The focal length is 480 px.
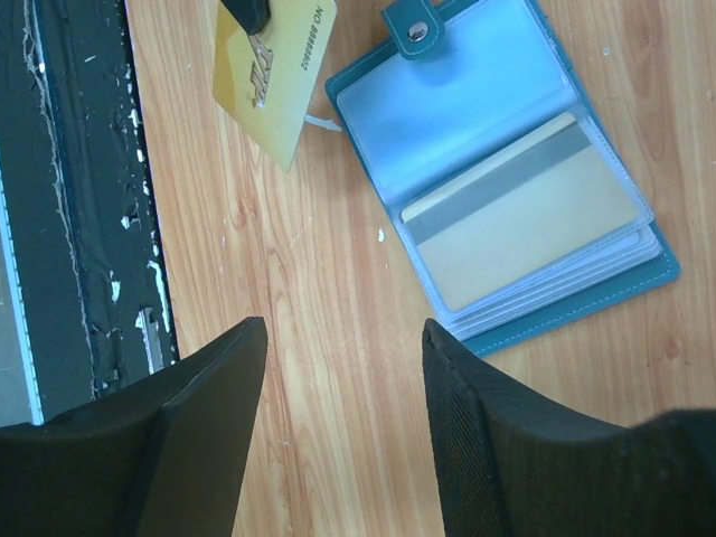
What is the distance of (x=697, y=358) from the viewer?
0.207 metres

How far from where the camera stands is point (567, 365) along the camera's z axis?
22.3 cm

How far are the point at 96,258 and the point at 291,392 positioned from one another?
0.155m

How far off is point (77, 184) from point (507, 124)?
0.264m

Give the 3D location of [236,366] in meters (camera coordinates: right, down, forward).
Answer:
(-0.029, 0.023, 0.114)

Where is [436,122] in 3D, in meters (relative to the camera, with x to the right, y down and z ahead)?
(0.037, -0.068, 0.223)

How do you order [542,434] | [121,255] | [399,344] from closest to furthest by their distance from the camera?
[542,434], [399,344], [121,255]

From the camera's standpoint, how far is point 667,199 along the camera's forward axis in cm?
20.5

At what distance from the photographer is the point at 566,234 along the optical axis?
19.9cm

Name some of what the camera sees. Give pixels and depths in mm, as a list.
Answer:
- card holder [515, 191]: 209 mm

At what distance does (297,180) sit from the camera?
0.852ft

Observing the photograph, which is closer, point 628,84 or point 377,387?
point 628,84

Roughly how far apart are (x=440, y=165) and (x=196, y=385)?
0.165m

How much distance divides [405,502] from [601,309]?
14.1 cm

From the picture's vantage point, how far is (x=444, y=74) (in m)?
0.220

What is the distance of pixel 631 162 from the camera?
0.684ft

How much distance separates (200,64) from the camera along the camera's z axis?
0.273 meters

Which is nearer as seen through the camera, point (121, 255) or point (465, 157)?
point (465, 157)
